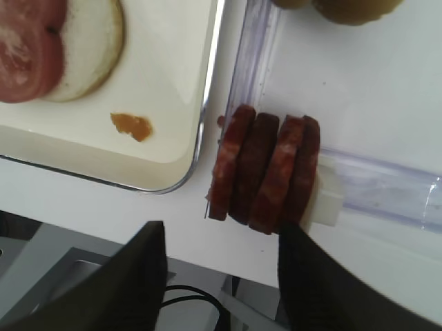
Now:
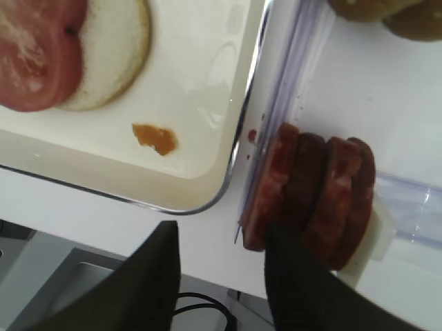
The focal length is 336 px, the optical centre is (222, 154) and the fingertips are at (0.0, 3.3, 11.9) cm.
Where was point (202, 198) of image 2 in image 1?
[174, 178]
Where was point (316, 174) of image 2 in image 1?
[265, 145]
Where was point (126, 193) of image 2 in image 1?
[108, 177]
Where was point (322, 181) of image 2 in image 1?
[271, 151]
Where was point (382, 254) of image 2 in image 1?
[333, 220]
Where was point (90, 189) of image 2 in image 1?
[75, 173]
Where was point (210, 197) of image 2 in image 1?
[181, 177]
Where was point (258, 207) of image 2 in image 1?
[214, 175]
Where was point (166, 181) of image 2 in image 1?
[143, 165]
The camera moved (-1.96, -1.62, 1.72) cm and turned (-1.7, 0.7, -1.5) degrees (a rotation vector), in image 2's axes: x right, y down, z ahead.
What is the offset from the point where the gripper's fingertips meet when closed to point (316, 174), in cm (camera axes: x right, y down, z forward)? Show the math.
Same point in image 1: (265, 145)
Lens distortion: small
Corrected for the turn = (265, 145) rotated by (1.7, -0.7, 1.5) degrees = (261, 136)
Shift in x = 261 - 316 = -55 px
Pixels from centre = 261 - 222 = 39 px
Depth = (focal length * move right - pixels from centre * move ahead) / shift = (336 * (-1.96) - 39 * 1.72) / (-55) = (-658.56 - 67.08) / (-55) = -725.64 / (-55) = 13.2 cm
Right of the camera = (x - centre x) * depth / focal length = (316 - 222) * 13.2 / 336 = 3.7 cm
Down from the camera = (y - centre y) * depth / focal length = (174 - 154) * 13.2 / 336 = 0.8 cm
From the fingertips = (right, down, depth) - fingertips = (3.7, 0.8, 13.2) - (0.0, 3.3, 11.9) = (3.7, -2.5, 1.3) cm
Between the fingers? no
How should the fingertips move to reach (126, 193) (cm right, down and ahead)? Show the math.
Same point in image 1: (108, 177)
Lens distortion: small
Corrected for the turn = (108, 177) rotated by (1.7, -0.7, 1.5) degrees = (103, 164)
Shift in y = 164 - 193 = -29 px
Pixels from centre = 164 - 154 = 10 px
Depth = (focal length * move down - pixels from centre * move ahead) / shift = (336 * (-1.62) - 10 * 1.72) / (-29) = (-544.32 - 17.2) / (-29) = -561.52 / (-29) = 19.4 cm
Right of the camera = (x - centre x) * depth / focal length = (126 - 222) * 19.4 / 336 = -5.5 cm
Down from the camera = (y - centre y) * depth / focal length = (193 - 154) * 19.4 / 336 = 2.3 cm
From the fingertips = (right, down, depth) - fingertips = (-5.5, 2.3, 19.4) - (0.0, 3.3, 11.9) = (-5.5, -1.0, 7.5) cm
Between the fingers? no
